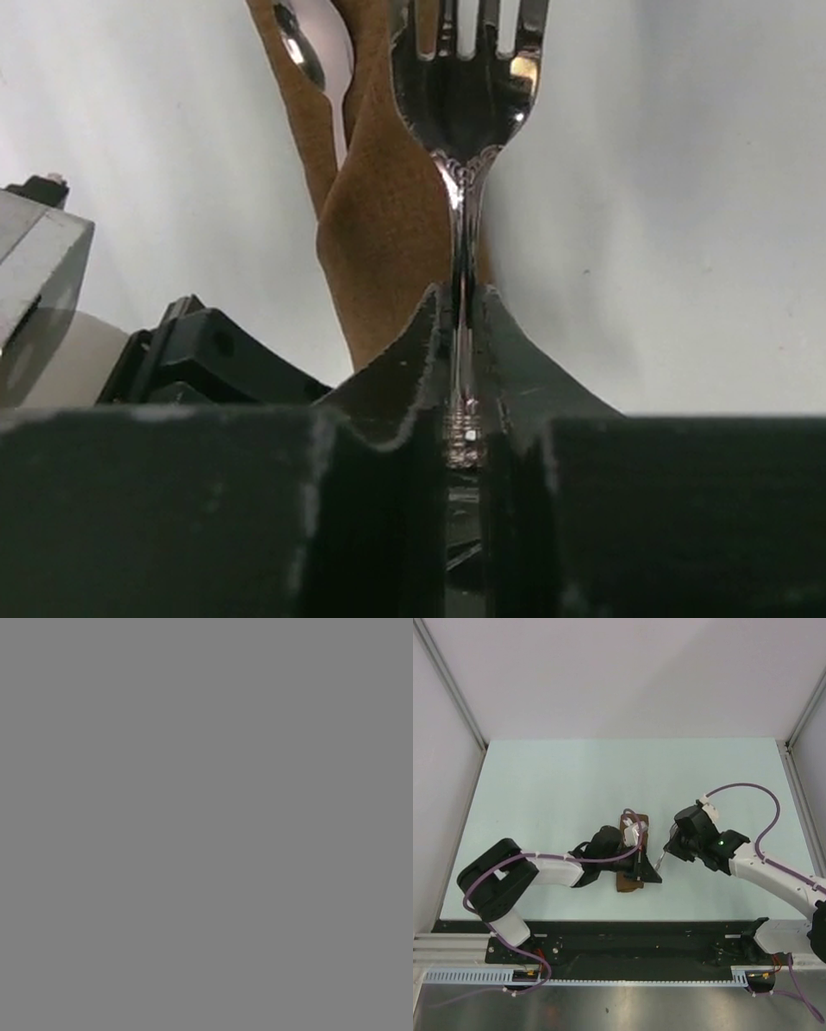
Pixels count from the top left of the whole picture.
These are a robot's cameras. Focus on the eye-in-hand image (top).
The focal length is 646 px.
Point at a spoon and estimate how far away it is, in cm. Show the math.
Pixel: (306, 27)
Edge pixels: (305, 73), (353, 53)
Size in pixels = √((353 − 305)² + (73 − 53)²) = 52 px
Actual size ≈ 2.2 cm
Distance = focal length × actual size / size in pixels = 646 × 2.2 / 52 = 27.3 cm
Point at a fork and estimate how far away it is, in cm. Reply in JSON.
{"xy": [471, 109], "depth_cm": 13.0}
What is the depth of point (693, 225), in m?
0.224
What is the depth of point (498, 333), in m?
0.111
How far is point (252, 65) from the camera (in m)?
0.308
